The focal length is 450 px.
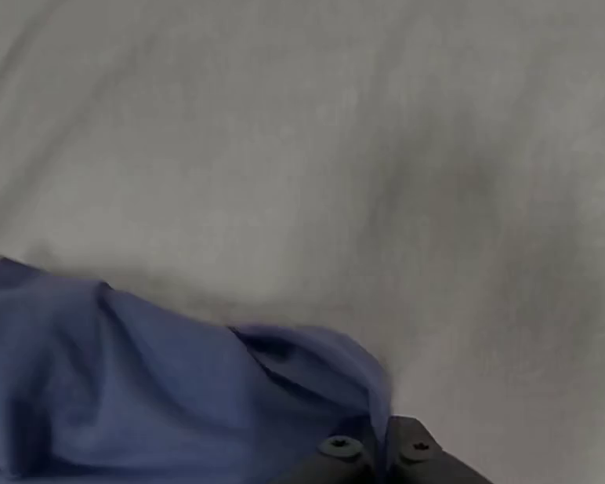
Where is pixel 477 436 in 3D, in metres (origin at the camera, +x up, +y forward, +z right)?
(-0.060, 0.119, 0.051)

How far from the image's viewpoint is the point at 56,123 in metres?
0.210

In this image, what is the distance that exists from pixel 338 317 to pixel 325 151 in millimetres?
67

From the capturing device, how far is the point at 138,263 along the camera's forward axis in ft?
0.540

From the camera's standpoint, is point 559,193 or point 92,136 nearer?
point 559,193

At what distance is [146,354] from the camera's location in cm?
13.8

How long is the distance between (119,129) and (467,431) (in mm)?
191

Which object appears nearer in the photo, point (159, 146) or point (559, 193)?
point (559, 193)

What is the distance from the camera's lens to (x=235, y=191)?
17.1cm

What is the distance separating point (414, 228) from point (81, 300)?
12.0 centimetres

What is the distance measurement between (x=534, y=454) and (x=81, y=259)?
17.9 cm

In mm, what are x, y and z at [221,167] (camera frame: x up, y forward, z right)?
(30, 177, -33)

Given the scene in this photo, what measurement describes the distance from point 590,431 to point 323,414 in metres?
0.085

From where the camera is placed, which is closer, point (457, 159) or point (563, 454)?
point (563, 454)

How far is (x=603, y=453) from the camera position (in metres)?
0.108

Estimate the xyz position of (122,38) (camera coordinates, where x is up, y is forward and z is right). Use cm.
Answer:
(11.7, 23.4, -10.9)

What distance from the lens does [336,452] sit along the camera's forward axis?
0.306 ft

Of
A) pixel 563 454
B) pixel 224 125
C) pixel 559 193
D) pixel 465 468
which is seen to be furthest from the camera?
pixel 224 125

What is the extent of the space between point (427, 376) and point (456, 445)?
0.077 feet

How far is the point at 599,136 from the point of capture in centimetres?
15.4

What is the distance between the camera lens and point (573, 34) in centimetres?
18.3

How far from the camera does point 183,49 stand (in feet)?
0.714

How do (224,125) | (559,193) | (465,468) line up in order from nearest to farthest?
(465,468), (559,193), (224,125)
